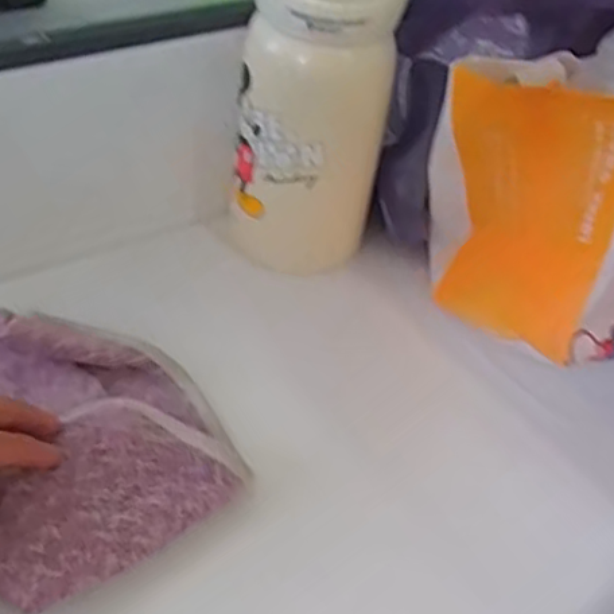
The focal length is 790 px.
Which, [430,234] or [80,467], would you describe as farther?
[430,234]

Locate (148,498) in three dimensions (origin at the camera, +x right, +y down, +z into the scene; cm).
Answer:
(-6.9, 8.4, 34.3)

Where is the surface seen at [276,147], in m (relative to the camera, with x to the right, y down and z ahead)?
(-0.017, -0.087, 0.433)

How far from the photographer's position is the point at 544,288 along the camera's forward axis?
1.410 ft

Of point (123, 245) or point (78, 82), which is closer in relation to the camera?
point (78, 82)

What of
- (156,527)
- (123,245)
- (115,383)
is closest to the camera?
(156,527)

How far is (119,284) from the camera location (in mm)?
499

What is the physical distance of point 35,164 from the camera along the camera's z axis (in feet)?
1.42

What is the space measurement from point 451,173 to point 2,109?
245 millimetres

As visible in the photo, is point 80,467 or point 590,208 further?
point 590,208

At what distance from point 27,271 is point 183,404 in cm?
14.1

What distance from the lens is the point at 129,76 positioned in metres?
0.43

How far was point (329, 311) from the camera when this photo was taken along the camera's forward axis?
0.48 m

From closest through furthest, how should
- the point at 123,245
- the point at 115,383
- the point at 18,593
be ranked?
1. the point at 18,593
2. the point at 115,383
3. the point at 123,245

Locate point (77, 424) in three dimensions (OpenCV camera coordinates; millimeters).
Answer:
(-108, 56, 369)

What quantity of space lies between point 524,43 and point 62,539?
386 mm

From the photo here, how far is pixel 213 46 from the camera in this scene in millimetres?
444

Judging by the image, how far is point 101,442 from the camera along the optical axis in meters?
0.36

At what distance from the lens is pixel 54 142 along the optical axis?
0.43 meters

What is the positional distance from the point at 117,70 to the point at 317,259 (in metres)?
0.16

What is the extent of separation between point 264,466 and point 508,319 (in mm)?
156

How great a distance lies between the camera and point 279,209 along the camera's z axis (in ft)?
1.53

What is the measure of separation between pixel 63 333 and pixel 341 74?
7.65 inches
